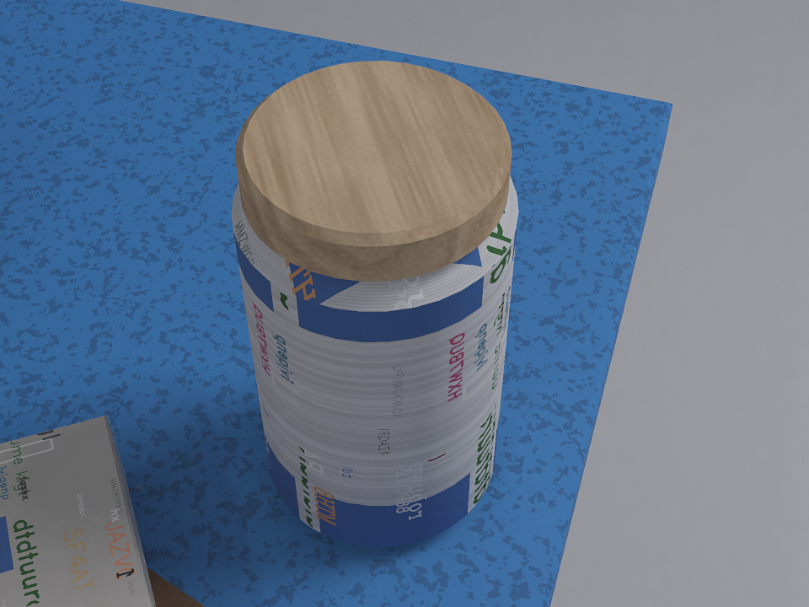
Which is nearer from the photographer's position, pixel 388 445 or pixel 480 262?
pixel 480 262

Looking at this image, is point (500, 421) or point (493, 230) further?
point (500, 421)

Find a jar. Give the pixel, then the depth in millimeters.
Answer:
(377, 294), 272 millimeters

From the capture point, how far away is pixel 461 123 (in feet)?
0.931

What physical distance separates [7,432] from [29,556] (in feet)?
0.241

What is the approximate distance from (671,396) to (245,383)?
808 millimetres

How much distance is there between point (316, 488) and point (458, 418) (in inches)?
1.89

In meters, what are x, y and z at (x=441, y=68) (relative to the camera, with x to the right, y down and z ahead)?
(0.015, -0.097, 0.505)

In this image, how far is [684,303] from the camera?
1.221m

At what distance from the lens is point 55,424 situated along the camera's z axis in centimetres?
38.5

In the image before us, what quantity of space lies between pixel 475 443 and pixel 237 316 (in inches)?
4.64

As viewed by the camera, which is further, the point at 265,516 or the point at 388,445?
the point at 265,516

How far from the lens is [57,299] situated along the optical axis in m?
0.420

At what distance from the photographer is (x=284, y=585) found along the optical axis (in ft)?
1.140

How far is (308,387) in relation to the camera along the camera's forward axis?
30.0 cm

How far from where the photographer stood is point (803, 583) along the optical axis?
39.91 inches

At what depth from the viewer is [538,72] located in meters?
1.467

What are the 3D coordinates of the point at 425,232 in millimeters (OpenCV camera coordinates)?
(4, -15, 262)
